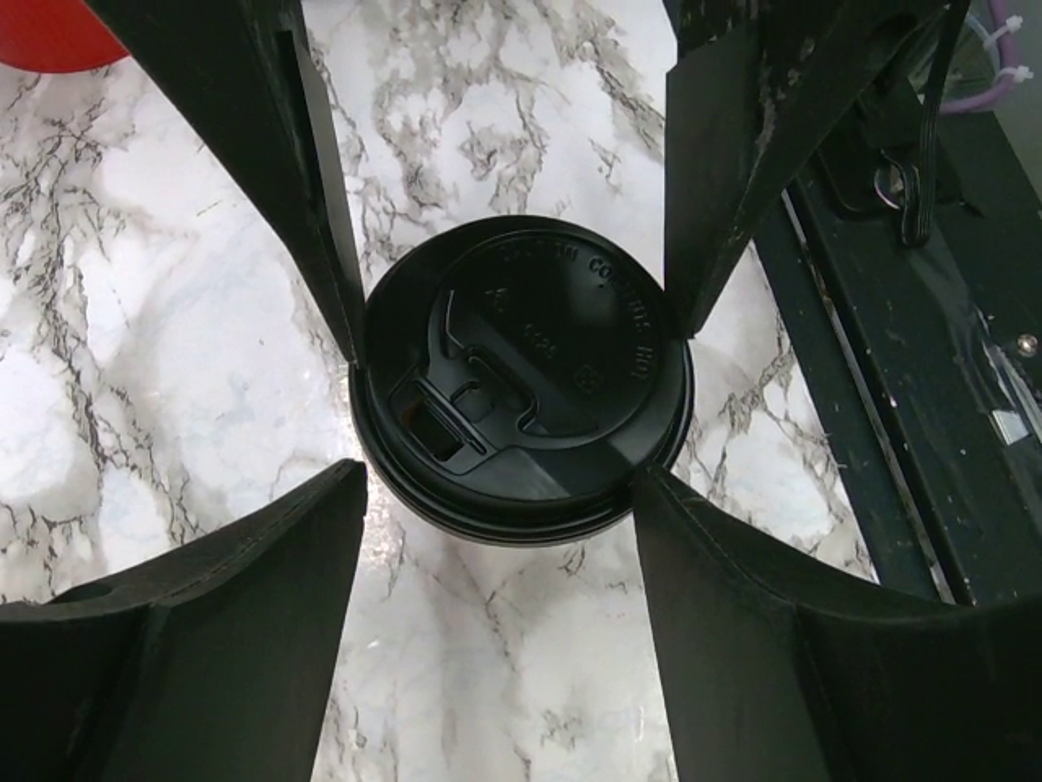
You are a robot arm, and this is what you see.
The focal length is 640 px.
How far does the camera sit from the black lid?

About 15.3 cm.

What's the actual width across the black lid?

About 8.4 cm, judging by the image.

